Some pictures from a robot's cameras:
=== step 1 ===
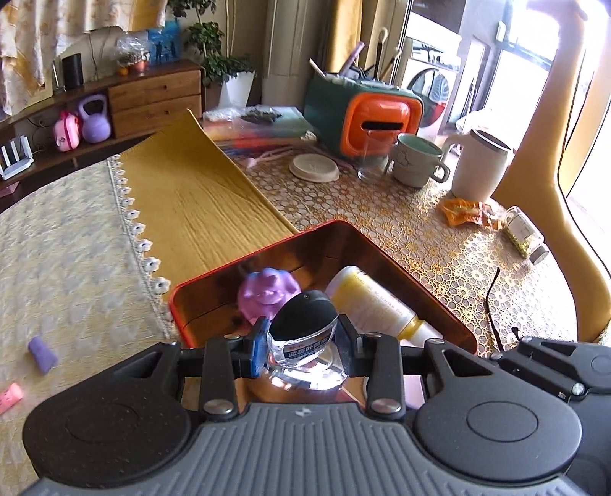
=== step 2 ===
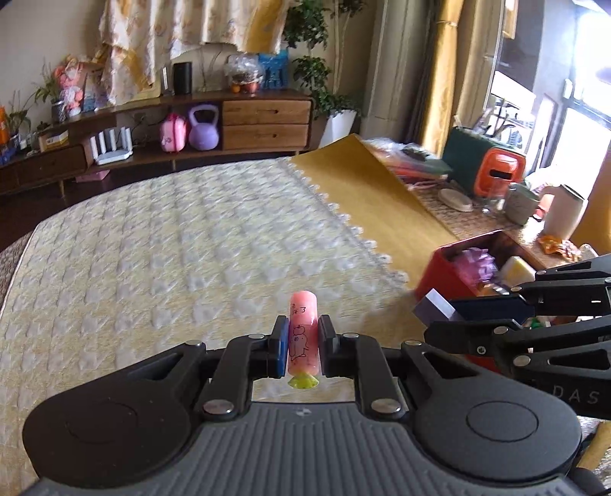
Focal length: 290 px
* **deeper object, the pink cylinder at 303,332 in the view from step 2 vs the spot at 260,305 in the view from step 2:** The spot at 260,305 in the view from step 2.
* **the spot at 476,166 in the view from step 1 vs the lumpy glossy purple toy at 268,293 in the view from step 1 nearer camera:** The lumpy glossy purple toy at 268,293 in the view from step 1.
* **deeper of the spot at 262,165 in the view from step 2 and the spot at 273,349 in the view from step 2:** The spot at 262,165 in the view from step 2.
